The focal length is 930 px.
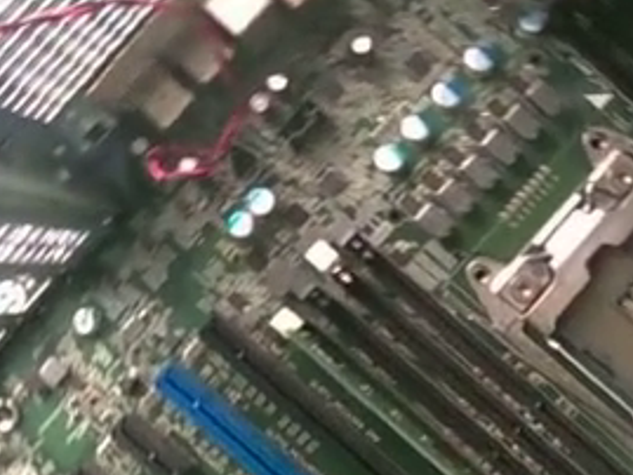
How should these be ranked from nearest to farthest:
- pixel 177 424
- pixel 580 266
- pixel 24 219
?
pixel 24 219 → pixel 580 266 → pixel 177 424

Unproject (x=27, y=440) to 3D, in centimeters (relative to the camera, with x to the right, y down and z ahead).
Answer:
(-9.0, 6.5, 30.9)

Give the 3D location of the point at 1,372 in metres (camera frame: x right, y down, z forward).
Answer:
(-0.098, 0.043, 0.311)

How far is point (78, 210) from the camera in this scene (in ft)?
0.909

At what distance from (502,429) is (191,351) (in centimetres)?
10.1

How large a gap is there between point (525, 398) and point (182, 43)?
15.0cm

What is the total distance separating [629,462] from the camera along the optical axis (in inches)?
11.06

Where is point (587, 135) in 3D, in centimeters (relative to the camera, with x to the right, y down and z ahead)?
(8.5, -3.3, 28.6)

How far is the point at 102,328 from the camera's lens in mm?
307

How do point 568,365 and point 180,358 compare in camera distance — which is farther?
point 180,358

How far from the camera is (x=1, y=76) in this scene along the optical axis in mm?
235

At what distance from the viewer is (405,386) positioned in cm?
29.0

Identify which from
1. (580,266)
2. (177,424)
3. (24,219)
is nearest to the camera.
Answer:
(24,219)

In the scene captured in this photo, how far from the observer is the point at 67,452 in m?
0.307

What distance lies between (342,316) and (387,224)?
0.032 m

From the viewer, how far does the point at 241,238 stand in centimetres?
30.2

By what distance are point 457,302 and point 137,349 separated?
102 mm

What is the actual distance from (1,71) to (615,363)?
0.189 metres

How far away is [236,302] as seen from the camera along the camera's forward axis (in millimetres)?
301

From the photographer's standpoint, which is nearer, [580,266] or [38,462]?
[580,266]

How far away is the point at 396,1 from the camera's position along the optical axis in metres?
0.298

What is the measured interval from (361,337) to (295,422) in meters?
0.033

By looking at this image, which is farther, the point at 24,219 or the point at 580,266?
the point at 580,266
